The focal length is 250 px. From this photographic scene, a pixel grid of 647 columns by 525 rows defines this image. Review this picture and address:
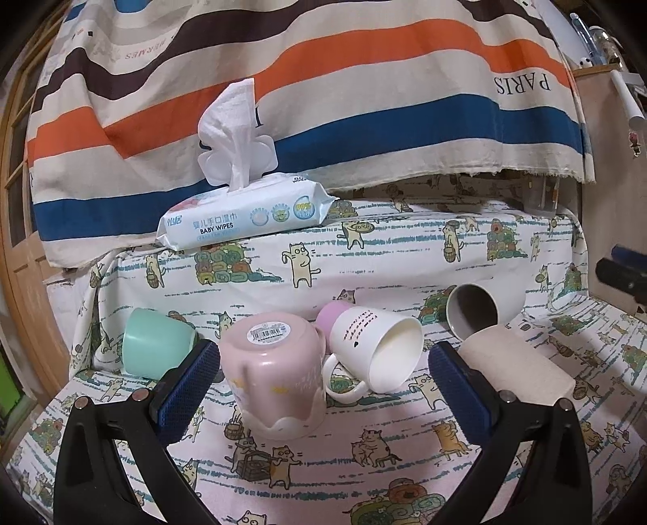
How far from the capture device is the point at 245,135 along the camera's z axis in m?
0.249

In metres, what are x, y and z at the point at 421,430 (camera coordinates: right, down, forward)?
(0.084, 0.137, 0.168)

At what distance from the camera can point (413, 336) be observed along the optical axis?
0.240m

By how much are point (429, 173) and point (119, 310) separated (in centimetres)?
49.9

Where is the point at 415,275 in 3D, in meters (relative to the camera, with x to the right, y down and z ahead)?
(0.116, 0.007, 0.294)

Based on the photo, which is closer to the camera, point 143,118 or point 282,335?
point 282,335

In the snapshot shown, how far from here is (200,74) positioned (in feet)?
0.762

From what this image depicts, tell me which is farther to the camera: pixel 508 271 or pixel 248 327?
pixel 508 271

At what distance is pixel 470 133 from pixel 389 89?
12.7 centimetres

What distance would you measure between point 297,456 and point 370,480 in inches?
2.44

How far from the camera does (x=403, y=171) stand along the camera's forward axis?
1.076 ft

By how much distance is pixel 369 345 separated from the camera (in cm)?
20.1

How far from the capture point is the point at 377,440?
16.7 centimetres

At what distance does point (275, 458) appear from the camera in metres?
0.156

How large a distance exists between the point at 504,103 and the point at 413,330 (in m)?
0.418

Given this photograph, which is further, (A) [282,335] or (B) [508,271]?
(B) [508,271]

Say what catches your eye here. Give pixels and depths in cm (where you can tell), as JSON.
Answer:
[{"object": "white mug", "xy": [376, 351]}, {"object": "pink cup", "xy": [275, 384], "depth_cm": 15.7}, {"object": "cat-print cloth", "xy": [364, 477], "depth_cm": 13.3}]

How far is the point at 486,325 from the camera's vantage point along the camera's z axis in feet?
0.953
